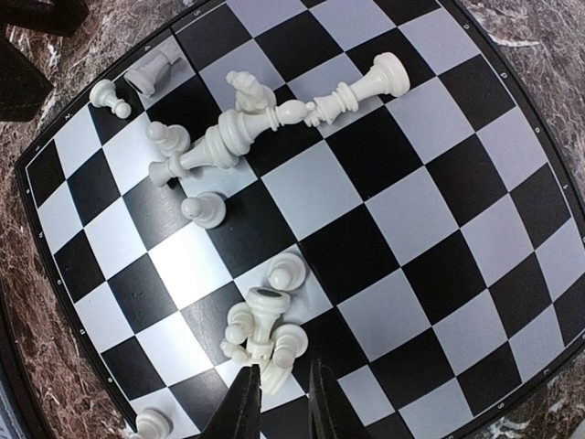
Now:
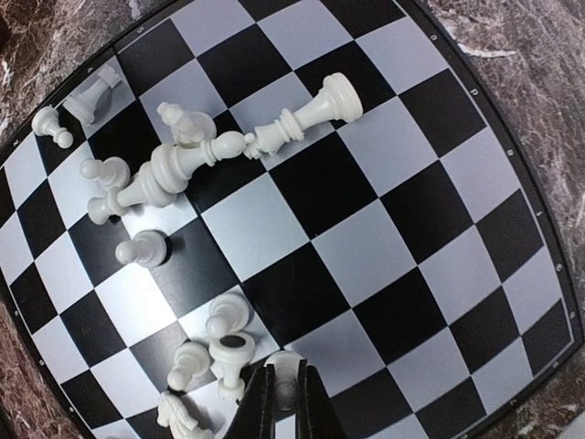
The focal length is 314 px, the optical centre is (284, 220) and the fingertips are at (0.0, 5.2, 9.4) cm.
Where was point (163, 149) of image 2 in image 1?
[230, 113]
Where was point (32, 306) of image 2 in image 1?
[77, 274]
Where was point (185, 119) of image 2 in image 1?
[256, 83]
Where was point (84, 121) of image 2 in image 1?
[145, 91]
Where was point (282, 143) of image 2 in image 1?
[339, 112]
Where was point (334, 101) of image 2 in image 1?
[385, 75]
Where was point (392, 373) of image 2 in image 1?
[437, 334]
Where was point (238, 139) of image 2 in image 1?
[300, 107]
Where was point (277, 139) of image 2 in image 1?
[335, 108]
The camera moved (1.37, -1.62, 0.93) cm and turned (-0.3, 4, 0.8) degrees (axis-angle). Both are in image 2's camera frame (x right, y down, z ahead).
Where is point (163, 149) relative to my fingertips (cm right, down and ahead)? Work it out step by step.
In image 1: (230, 113)
Lens distortion: too large to triangulate
Depth ≈ 10.6 cm
Right of the camera ≈ -4.4 cm
Down from the camera ≈ -2.6 cm
From the fingertips = (right, down, depth) − fingertips = (-4.4, -2.6, 10.6) − (0.0, 5.2, 9.4) = (-4.4, -7.8, 1.2) cm
Between the fingers? no
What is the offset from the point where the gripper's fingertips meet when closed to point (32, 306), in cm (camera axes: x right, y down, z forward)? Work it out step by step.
In image 1: (77, 274)
Lens distortion: too large to triangulate
Depth ≈ 12.8 cm
Right of the camera ≈ -13.7 cm
Down from the camera ≈ 4.7 cm
From the fingertips = (right, down, depth) − fingertips = (-13.7, 4.7, 12.8) − (0.0, 5.2, 9.4) = (-13.7, -0.5, 3.4) cm
Between the fingers? no
